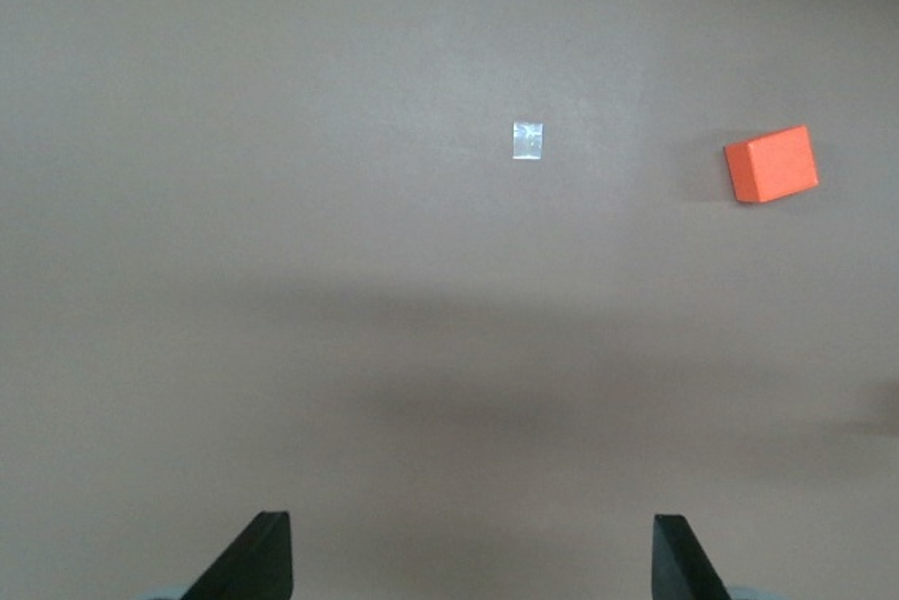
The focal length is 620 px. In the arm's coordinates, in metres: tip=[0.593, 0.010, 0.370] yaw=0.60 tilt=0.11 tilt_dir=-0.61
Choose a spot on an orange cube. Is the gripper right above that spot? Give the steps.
Orange cube: pixel (772, 164)
Going straight down, the gripper lands at: (482, 285)
Offset right in the picture ~ 0.231 m
Offset up in the picture ~ 0.098 m
Picture right, in the arm's axes = (cos(yaw), sin(yaw)) = (cos(0.60), sin(0.60)) = (0.825, 0.565)
Picture up, in the arm's axes = (-sin(yaw), cos(yaw)) = (-0.565, 0.825)
Move = offset right * picture right + offset up * picture up = 0.231 * (0.825, 0.565) + 0.098 * (-0.565, 0.825) = (0.135, 0.211) m
Goal = tip + move = (0.593, 0.010) + (0.135, 0.211) = (0.728, 0.221) m
Distance to move = sqrt(0.135**2 + 0.211**2) = 0.250 m
Lined up (within 0.02 m)? 0.250 >= 0.02, so no
